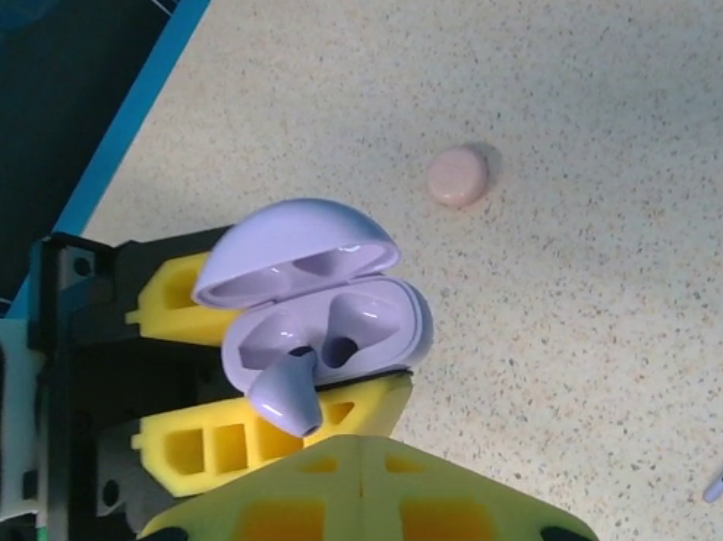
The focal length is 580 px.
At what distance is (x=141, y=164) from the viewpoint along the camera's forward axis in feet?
2.182

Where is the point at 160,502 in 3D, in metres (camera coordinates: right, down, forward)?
(-0.046, 0.053, 0.131)

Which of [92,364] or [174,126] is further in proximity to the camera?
[174,126]

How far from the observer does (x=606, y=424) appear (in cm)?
36.4

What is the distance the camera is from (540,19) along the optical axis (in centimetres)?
47.4

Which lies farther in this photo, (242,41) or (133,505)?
(242,41)

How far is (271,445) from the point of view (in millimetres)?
131

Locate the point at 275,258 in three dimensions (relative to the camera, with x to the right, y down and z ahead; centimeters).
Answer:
(-1.7, -0.3, 11.7)

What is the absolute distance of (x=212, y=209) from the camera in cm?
58.5

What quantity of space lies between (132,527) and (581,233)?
14.00 inches

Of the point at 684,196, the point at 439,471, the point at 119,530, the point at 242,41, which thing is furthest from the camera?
the point at 242,41

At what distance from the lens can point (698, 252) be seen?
0.369 meters

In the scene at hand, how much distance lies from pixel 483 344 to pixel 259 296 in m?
0.309

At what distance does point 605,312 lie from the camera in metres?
0.384

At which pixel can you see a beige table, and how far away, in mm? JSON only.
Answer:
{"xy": [615, 116], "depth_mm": 421}

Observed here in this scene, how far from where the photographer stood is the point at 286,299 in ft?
0.437

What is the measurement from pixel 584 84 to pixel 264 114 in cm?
31.6

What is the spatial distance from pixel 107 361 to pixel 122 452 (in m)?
0.029
